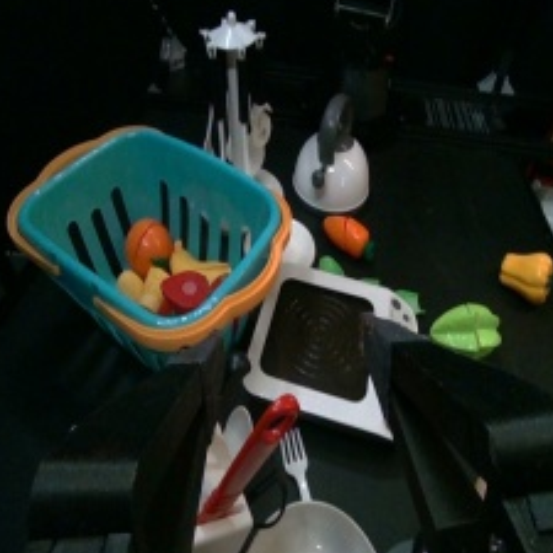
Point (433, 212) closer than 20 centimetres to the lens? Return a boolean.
False

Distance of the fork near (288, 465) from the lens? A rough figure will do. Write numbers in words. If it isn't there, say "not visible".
Thirty-eight centimetres.

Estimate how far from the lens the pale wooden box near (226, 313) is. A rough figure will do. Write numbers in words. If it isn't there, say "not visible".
not visible

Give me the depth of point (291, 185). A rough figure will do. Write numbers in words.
Sixty-four centimetres.

